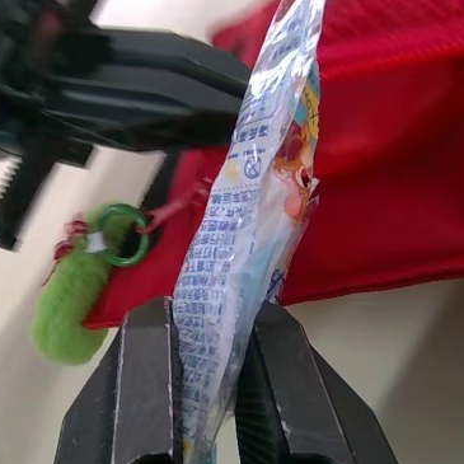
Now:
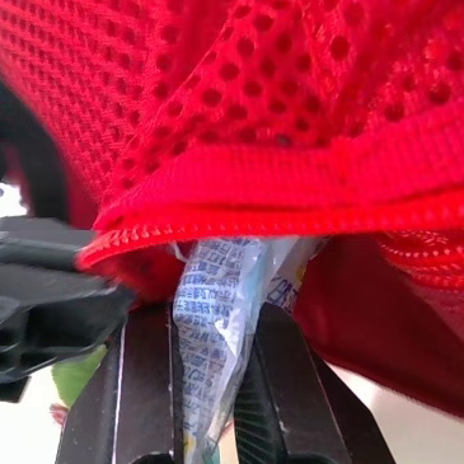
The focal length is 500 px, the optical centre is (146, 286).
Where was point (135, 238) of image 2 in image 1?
moved
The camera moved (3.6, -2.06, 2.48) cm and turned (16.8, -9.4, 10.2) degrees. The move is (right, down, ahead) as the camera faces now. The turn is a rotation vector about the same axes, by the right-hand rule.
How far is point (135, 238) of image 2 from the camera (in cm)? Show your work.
Same point in image 1: it moved, so can't triangulate
Estimated depth ≈ 6.8 cm
